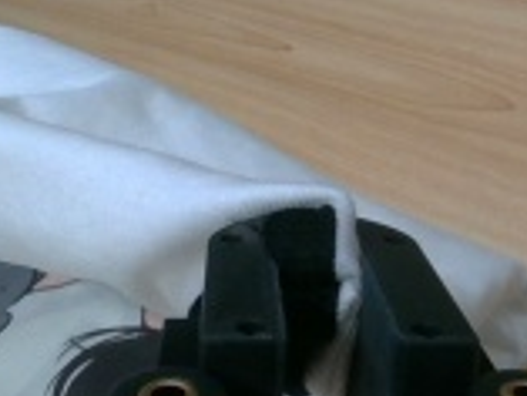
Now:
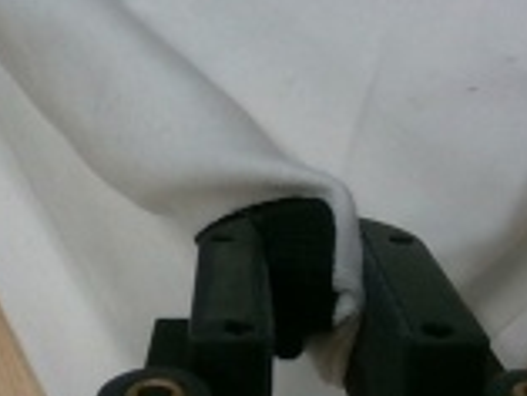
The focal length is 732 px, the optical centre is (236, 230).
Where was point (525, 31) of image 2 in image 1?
out of view
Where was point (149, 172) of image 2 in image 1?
moved
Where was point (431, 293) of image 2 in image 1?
on the gripper
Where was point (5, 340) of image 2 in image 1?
out of view
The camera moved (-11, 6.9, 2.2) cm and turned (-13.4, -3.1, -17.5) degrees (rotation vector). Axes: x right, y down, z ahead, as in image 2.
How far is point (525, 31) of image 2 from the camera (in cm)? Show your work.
In image 1: out of view, so can't triangulate
Estimated depth ≈ 15.6 cm
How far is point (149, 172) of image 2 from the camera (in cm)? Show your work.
In image 1: it moved, so can't triangulate
Estimated depth ≈ 13.0 cm
